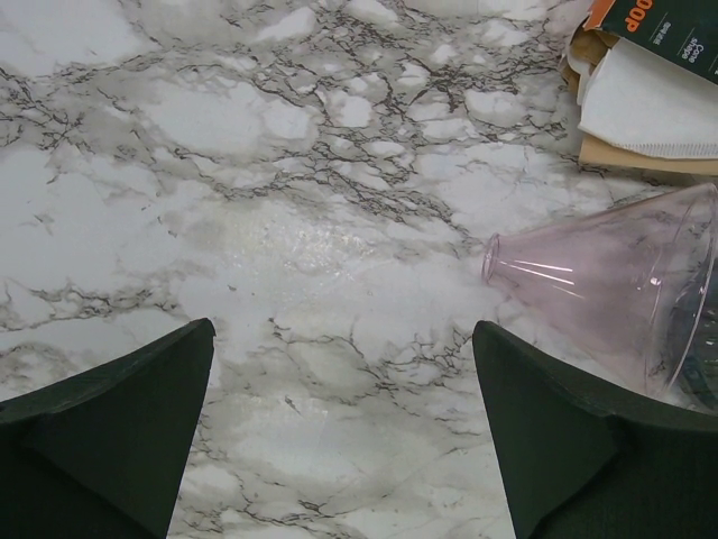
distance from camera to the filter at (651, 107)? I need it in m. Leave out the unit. 0.240
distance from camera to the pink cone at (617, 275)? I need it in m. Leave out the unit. 0.277
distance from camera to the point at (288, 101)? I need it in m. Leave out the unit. 0.289
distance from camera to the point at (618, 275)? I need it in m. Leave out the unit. 0.277
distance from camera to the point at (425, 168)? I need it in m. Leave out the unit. 0.284
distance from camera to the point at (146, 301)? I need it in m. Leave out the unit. 0.291
